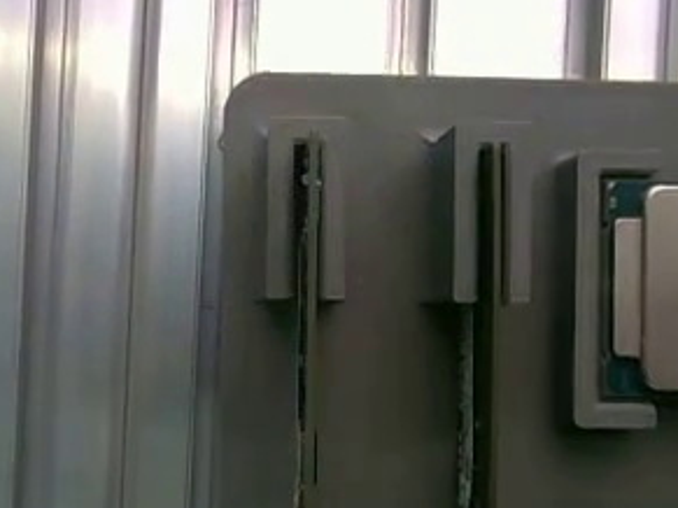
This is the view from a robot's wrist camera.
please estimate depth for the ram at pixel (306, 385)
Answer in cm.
Close to 19.1 cm.
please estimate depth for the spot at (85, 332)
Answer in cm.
Close to 20.2 cm.
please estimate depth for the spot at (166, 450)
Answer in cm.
Close to 20.2 cm.
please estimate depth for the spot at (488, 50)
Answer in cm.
Close to 21.4 cm.
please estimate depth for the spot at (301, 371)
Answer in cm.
Close to 19.4 cm.
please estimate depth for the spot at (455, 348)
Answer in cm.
Close to 20.1 cm.
